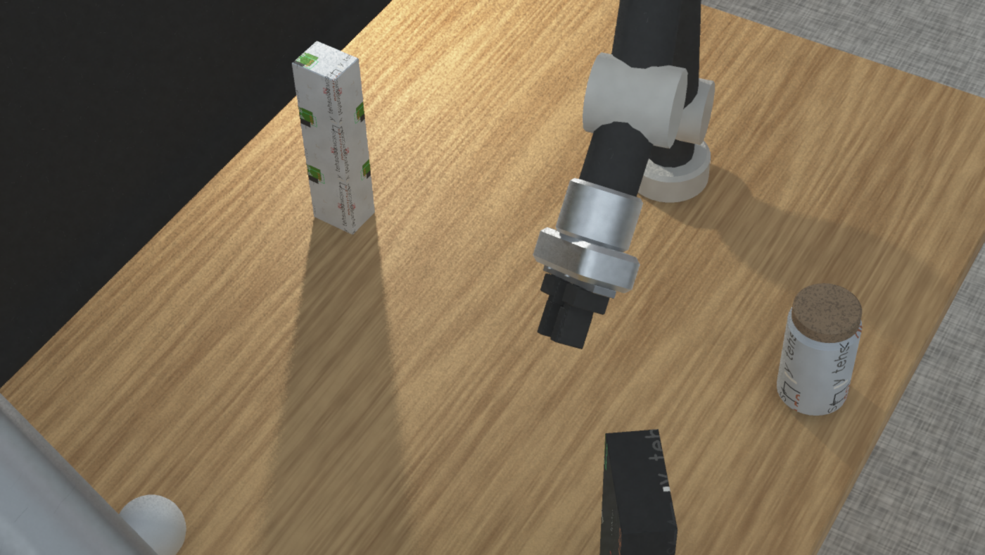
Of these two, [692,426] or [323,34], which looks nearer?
[692,426]

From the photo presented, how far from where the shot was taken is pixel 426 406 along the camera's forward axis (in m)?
1.43

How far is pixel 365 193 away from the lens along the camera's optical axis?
1.57 meters

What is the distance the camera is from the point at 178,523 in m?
1.31

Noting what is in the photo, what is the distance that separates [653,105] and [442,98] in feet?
1.76

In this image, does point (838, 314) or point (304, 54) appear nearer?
point (838, 314)

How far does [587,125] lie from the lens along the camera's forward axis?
4.062ft

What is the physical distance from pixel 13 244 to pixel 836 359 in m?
0.73

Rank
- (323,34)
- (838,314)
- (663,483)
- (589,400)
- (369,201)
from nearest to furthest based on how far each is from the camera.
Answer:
1. (663,483)
2. (838,314)
3. (589,400)
4. (369,201)
5. (323,34)

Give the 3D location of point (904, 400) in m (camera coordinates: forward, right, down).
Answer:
(2.352, 0.595, 0.177)

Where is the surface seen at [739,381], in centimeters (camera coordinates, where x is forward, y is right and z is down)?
(144.6, 21.9, 9.2)

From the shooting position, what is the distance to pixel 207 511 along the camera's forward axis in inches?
53.67

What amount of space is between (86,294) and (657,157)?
57.1 centimetres

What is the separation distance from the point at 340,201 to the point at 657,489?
1.725 ft

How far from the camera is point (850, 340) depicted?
135.1 centimetres

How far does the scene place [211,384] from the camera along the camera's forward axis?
4.778ft

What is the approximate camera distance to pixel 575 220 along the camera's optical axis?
48.32 inches

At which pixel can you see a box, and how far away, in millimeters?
(334, 136), 1491 millimeters
